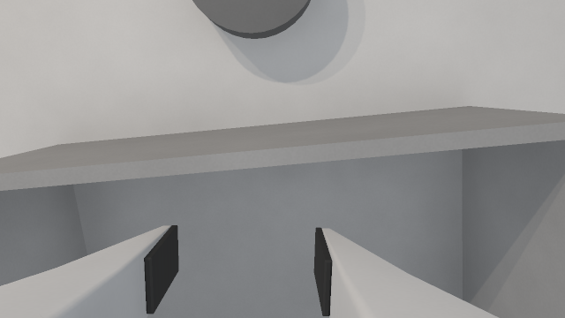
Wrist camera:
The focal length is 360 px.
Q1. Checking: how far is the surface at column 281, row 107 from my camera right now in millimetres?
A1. 190 mm

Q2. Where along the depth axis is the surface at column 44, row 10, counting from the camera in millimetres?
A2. 183 mm

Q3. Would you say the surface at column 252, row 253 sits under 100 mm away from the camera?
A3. Nope

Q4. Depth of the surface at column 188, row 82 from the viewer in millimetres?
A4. 188 mm

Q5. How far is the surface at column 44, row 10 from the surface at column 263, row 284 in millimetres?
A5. 183 mm

